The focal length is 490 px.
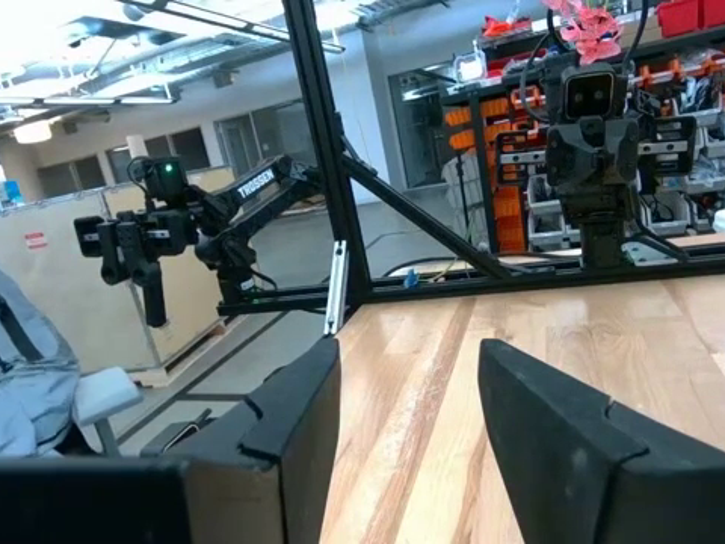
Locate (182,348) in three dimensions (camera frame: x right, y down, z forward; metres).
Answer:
(-1.121, 0.474, 2.996)

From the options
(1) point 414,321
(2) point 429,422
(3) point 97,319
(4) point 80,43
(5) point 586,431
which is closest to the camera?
(5) point 586,431

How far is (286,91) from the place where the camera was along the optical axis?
4681 millimetres

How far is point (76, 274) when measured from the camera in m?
2.562

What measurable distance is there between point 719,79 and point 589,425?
2.293m

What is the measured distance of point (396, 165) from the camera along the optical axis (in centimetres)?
482.2

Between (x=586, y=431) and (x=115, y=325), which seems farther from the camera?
(x=115, y=325)

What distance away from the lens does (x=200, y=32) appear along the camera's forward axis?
4.484 m

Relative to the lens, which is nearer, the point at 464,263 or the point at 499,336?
the point at 499,336

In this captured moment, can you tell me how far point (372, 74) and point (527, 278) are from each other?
4.403 metres

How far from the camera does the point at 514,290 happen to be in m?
0.691

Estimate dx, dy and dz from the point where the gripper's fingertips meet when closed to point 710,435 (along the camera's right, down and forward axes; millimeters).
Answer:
(239, 98, 235)

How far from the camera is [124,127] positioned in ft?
15.316

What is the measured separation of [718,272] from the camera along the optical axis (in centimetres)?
59.7

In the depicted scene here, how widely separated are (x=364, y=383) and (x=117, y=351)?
8.491 ft

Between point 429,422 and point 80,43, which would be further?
point 80,43

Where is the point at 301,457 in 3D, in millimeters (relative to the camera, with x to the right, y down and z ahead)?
(-9, 26, 69)

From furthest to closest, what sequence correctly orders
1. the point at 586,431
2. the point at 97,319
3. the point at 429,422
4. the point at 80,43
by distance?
the point at 80,43 → the point at 97,319 → the point at 429,422 → the point at 586,431

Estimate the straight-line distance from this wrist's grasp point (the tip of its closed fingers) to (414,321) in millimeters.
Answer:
558

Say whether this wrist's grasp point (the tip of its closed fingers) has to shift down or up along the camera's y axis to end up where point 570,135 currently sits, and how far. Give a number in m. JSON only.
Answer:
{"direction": "up", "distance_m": 0.152}

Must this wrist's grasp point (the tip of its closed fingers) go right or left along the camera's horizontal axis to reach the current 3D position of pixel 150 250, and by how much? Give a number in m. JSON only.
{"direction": "left", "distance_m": 0.334}

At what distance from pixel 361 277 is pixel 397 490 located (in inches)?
17.41

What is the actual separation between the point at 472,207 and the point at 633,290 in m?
2.192

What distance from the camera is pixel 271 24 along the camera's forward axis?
4439 millimetres

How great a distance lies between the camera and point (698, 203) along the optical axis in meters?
1.919

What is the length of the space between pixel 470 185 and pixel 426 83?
2.337 meters

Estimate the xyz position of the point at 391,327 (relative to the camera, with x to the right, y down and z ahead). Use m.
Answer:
(0.040, 0.075, 0.662)
